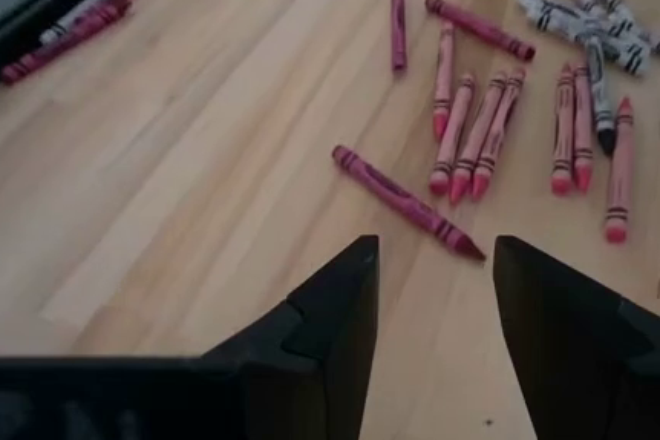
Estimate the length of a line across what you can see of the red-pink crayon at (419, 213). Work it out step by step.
True span ≈ 9.2 cm
Edge pixels: (332, 150), (484, 260)
Span in pixels = √((484 − 332)² + (260 − 150)²) = 188 px
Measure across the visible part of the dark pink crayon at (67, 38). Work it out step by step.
True span ≈ 9.0 cm
Edge pixels: (2, 80), (128, 1)
Span in pixels = √((128 − 2)² + (80 − 1)²) = 149 px
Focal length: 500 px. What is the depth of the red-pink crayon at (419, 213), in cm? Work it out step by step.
Depth = focal length × true span / span in pixels = 500 × 9.2 / 188 = 24.5 cm
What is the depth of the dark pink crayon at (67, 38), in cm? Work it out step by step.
Depth = focal length × true span / span in pixels = 500 × 9.0 / 149 = 30.2 cm
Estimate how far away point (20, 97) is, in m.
0.285
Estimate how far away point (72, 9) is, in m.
0.326
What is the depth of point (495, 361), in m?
0.193
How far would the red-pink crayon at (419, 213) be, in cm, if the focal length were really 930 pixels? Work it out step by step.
Depth = focal length × true span / span in pixels = 930 × 9.2 / 188 = 45.5 cm
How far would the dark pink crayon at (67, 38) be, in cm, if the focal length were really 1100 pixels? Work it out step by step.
Depth = focal length × true span / span in pixels = 1100 × 9.0 / 149 = 66.4 cm
